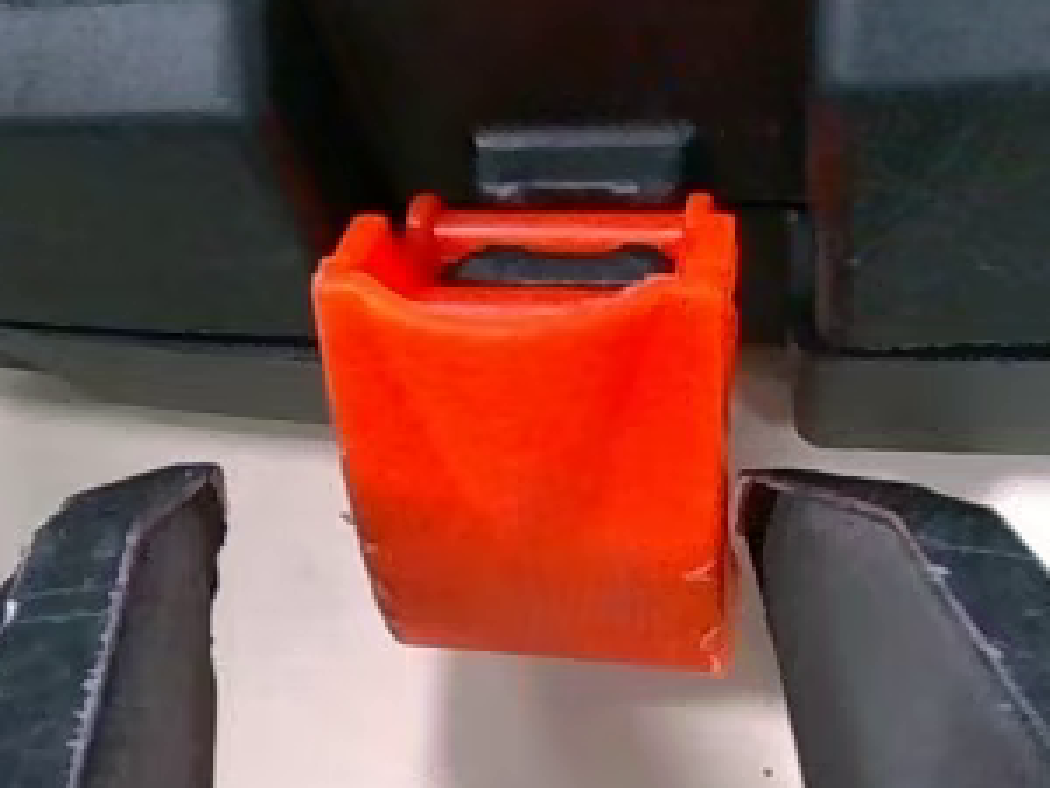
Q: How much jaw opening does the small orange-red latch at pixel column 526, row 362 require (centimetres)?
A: The real-world width of the small orange-red latch at pixel column 526, row 362 is close to 2.6 cm.
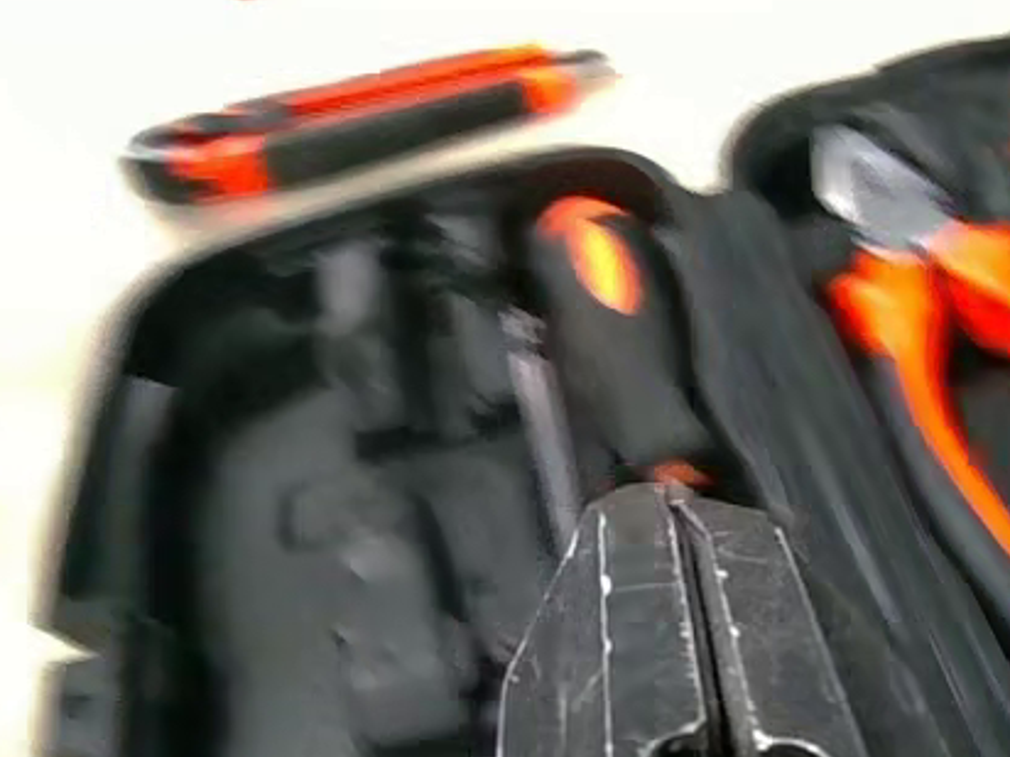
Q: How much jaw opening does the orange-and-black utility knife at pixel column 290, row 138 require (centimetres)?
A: The real-world width of the orange-and-black utility knife at pixel column 290, row 138 is close to 2.7 cm.
